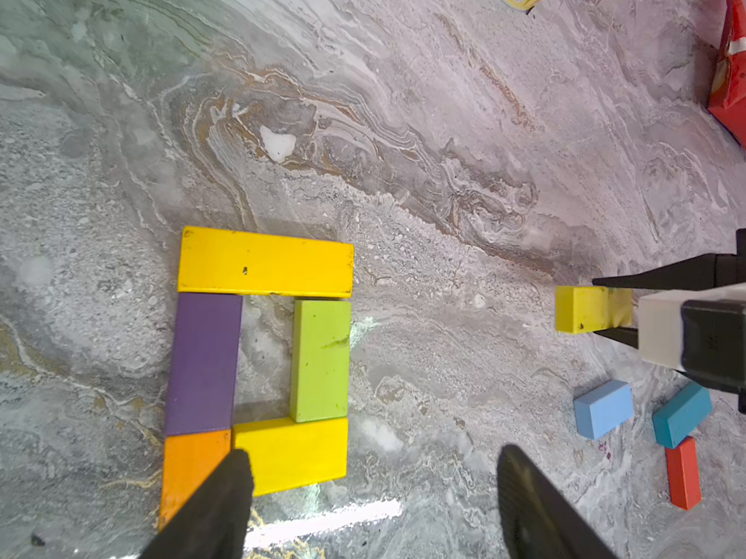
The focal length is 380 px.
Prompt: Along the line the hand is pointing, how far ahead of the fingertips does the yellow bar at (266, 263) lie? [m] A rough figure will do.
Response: 0.11 m

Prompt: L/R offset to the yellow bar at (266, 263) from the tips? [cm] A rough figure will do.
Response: left 6 cm

